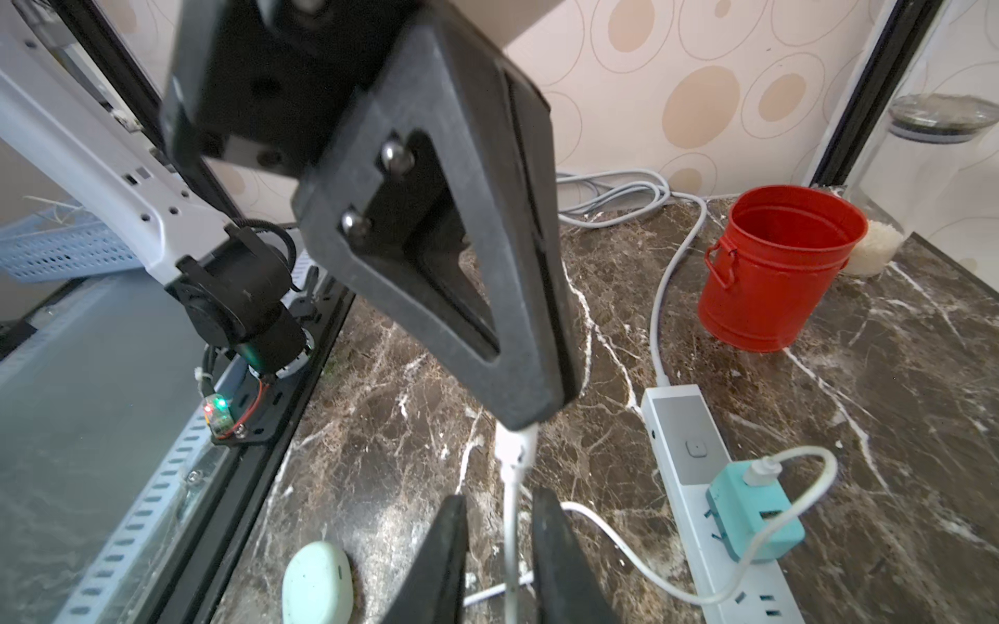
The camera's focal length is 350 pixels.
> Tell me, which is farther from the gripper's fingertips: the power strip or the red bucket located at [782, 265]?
red bucket
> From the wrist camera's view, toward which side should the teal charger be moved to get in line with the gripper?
left
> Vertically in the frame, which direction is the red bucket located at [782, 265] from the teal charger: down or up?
up
